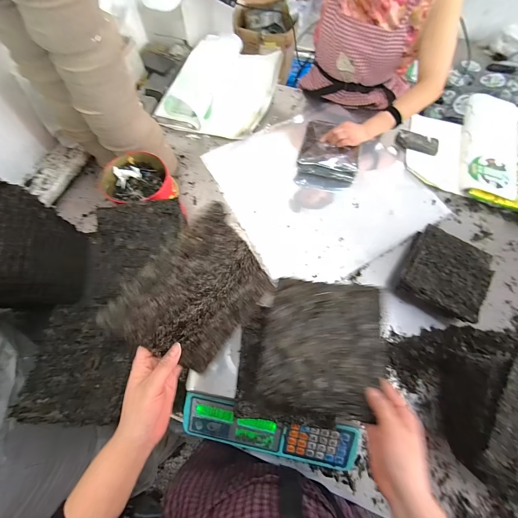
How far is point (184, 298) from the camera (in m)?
0.353
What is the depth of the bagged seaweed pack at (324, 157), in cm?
86.3
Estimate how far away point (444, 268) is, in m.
0.657
